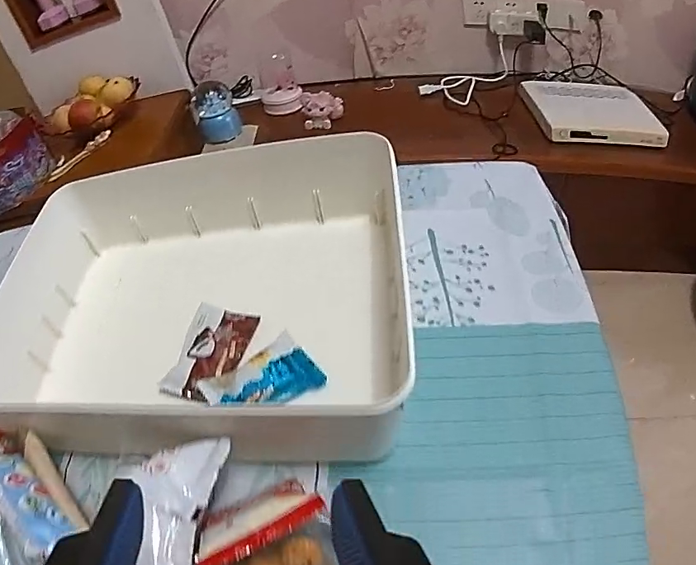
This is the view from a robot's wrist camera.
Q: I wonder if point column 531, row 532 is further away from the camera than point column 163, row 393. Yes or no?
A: No
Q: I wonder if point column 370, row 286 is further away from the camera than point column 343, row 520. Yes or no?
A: Yes
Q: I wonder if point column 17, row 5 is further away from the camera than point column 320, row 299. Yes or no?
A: Yes
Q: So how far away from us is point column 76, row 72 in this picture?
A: 43.5 in
